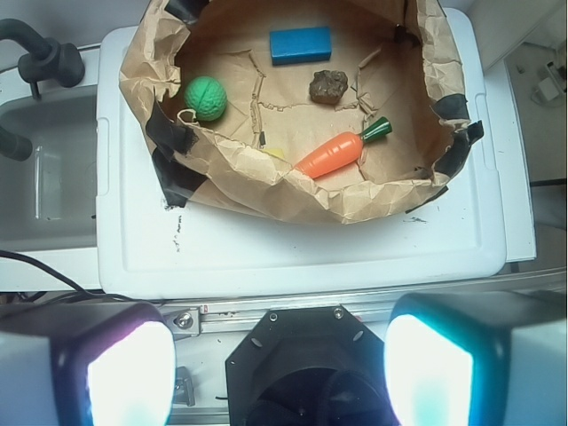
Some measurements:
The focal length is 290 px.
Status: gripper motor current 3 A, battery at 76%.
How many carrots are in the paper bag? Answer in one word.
One

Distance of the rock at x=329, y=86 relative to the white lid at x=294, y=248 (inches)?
~6.5 in

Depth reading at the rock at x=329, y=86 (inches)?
~11.3 in

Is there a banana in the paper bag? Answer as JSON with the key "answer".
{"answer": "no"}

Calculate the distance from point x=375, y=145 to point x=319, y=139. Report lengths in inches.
~2.3 in

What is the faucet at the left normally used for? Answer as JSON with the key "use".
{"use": "running water into the sink"}

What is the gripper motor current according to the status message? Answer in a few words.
3 A

